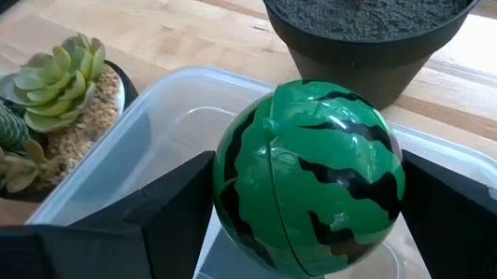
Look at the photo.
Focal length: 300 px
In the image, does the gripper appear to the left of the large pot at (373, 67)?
Yes
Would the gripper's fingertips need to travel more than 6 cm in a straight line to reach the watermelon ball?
No
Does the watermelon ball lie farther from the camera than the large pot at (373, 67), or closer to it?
Closer
